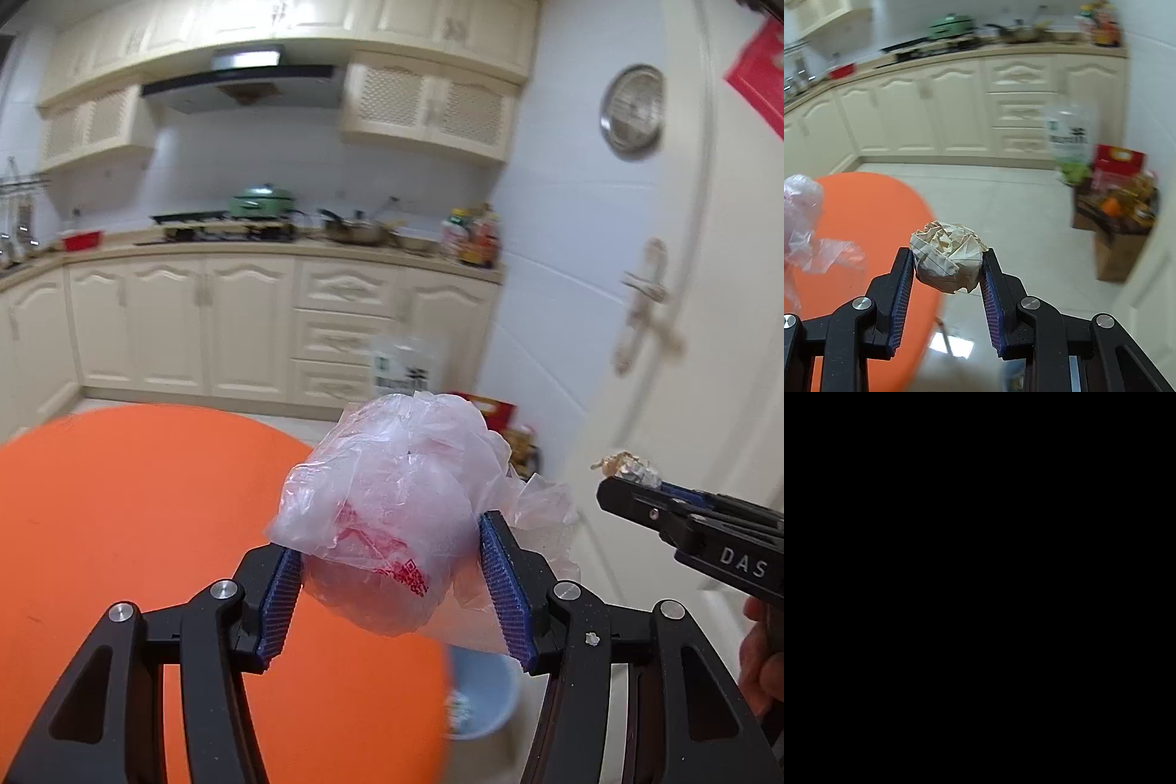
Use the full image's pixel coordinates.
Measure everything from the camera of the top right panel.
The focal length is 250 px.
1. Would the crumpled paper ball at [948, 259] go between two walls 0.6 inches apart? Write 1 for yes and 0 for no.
0
